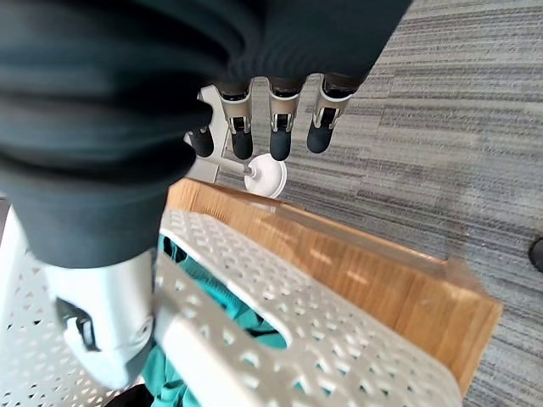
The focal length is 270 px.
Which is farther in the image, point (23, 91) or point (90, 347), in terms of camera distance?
point (90, 347)

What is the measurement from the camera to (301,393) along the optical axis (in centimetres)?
7.3

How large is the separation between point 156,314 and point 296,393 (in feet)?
0.155

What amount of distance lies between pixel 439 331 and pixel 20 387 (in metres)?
0.280

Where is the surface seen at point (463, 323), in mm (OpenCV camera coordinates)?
(95, 49, 123)

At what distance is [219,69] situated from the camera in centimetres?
6.2

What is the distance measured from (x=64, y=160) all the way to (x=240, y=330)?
69mm

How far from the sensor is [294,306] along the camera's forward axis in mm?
115

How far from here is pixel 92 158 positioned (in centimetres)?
4.7

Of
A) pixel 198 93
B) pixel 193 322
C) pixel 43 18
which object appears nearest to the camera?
pixel 43 18

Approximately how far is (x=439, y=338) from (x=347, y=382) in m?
0.072

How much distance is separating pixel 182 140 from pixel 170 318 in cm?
5.5

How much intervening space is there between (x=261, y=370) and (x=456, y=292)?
106mm

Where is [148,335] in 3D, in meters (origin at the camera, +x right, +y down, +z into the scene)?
(-0.032, 0.035, 0.079)

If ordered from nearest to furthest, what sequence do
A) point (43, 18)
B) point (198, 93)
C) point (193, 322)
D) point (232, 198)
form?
point (43, 18) < point (198, 93) < point (193, 322) < point (232, 198)

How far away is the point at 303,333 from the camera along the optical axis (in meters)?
0.098

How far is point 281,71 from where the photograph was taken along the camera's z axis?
0.288ft

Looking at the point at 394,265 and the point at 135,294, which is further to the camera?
the point at 394,265

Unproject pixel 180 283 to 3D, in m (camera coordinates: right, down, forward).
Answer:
(-0.030, 0.026, 0.102)

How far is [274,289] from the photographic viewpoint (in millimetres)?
123

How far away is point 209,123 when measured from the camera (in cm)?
6.8

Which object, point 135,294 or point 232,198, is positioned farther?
point 232,198

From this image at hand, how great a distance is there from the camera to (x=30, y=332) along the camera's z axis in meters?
0.182
